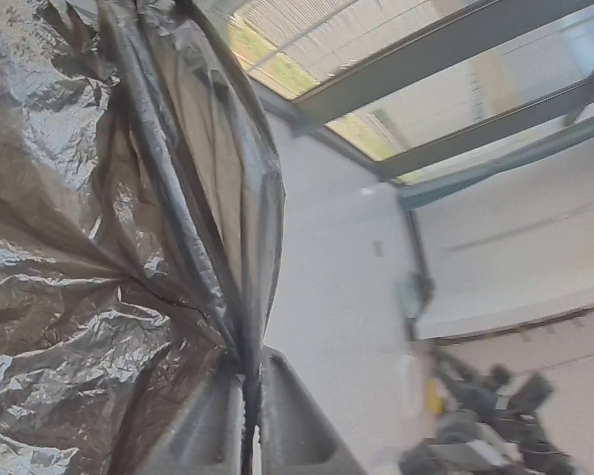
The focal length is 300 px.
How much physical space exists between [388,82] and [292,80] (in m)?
0.406

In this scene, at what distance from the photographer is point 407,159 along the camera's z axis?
2.322m

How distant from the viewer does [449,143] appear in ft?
6.910

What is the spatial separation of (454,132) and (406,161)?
44.0cm

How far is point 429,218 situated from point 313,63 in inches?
87.61

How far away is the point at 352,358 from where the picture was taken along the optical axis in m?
1.396

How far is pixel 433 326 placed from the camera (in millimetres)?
2357

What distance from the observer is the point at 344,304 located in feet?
4.732

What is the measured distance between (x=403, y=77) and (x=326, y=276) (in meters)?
0.900

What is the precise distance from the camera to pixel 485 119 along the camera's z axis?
1.944 metres

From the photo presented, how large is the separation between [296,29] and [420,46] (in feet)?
1.665

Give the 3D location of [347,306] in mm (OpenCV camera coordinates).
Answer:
(249, 337, 1466)

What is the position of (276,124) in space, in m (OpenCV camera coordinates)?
(-0.086, -0.534, 1.356)

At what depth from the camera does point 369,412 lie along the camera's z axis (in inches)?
57.46

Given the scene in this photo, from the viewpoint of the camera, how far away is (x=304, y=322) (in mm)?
1134

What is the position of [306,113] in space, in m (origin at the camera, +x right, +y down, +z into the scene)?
(0.057, -0.564, 1.306)

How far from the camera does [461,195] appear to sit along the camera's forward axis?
2.799 meters
